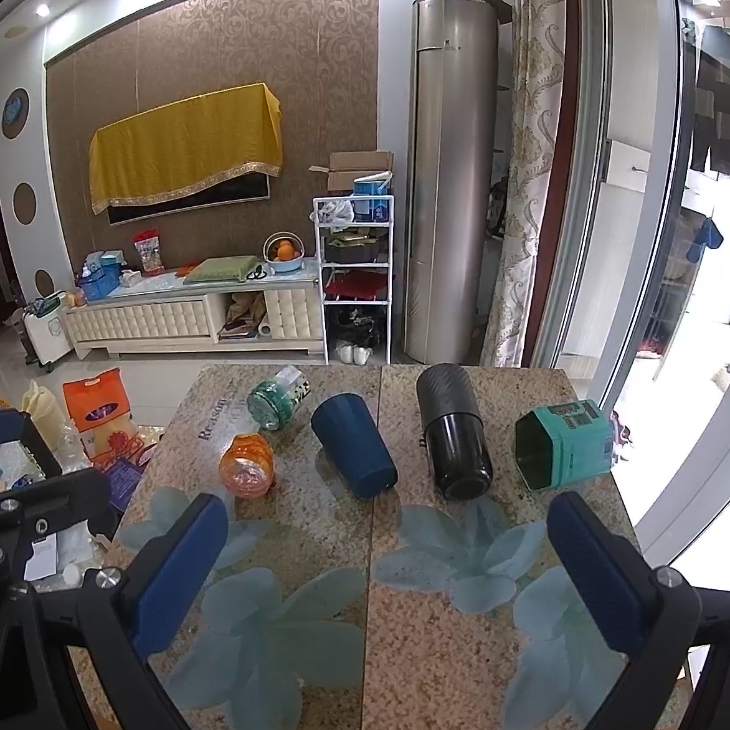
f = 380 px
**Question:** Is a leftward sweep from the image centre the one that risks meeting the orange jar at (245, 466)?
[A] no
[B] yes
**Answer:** B

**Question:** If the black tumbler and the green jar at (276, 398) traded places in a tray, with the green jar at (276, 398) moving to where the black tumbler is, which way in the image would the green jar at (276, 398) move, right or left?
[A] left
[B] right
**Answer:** B

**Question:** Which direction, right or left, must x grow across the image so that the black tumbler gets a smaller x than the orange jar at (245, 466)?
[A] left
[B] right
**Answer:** A

